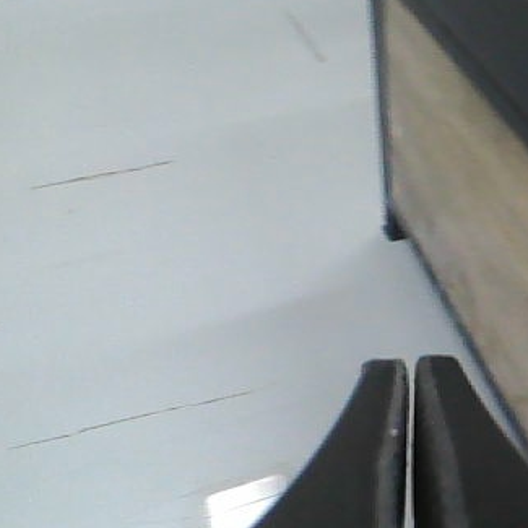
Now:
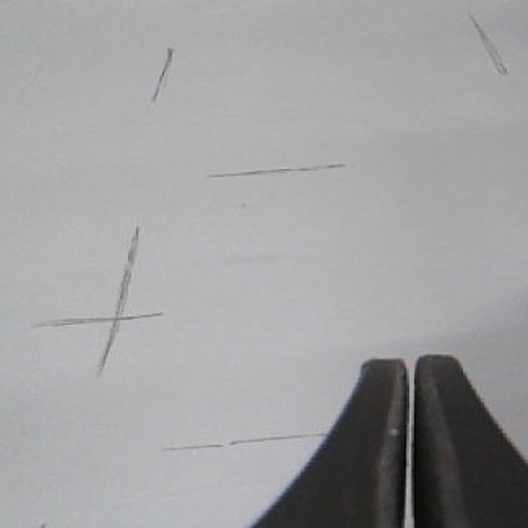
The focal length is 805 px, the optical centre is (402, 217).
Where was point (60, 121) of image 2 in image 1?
out of view
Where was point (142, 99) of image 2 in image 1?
out of view
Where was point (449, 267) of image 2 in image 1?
[281, 241]
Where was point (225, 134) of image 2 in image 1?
[45, 146]
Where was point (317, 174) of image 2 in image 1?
[145, 173]
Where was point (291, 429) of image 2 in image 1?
[139, 410]
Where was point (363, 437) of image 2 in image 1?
on the gripper
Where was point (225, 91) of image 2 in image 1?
[41, 105]
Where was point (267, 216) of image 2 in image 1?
[96, 219]
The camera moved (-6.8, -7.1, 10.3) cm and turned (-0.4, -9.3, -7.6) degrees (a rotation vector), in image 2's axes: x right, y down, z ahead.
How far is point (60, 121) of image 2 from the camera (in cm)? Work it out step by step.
In image 1: out of view, so can't triangulate
Estimated depth ~ 196.6 cm
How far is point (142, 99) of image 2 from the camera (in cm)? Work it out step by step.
In image 1: out of view, so can't triangulate
Estimated depth ~ 203.1 cm
